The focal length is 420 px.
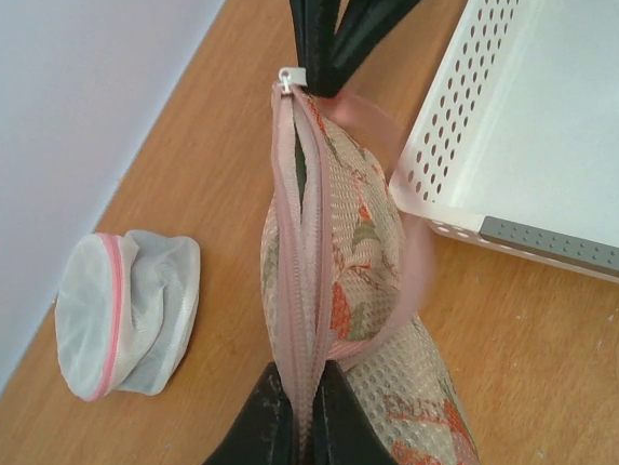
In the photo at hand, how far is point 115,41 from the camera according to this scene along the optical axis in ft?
1.848

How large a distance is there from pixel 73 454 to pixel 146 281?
23.9cm

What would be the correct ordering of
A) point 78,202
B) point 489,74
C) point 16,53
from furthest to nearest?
point 78,202
point 16,53
point 489,74

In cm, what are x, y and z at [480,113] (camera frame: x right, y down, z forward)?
(14.0, -9.8, 35.0)

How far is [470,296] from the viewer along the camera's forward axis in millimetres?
309

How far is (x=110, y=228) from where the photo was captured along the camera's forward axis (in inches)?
22.66

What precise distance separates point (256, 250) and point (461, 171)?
8.13 inches

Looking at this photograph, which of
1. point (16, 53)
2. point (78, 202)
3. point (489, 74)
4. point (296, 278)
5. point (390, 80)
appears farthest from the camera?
point (78, 202)

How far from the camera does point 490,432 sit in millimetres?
272

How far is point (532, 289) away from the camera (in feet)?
0.952

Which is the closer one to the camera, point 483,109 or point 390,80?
point 483,109

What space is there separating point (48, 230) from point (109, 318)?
304 millimetres

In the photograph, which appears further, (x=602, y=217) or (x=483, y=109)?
(x=483, y=109)

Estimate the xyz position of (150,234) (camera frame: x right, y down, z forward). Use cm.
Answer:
(-17.0, 0.2, 44.7)

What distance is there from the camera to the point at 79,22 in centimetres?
52.8

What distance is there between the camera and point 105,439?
1.435ft

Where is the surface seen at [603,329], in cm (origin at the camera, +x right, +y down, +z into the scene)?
(18.1, 6.0, 26.2)

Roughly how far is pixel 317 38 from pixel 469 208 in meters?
0.200

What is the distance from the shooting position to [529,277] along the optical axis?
0.963ft

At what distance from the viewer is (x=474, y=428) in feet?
0.908

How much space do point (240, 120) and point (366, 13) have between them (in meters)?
0.343

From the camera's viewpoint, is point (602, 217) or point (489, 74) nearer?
point (602, 217)

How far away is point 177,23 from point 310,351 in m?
0.653
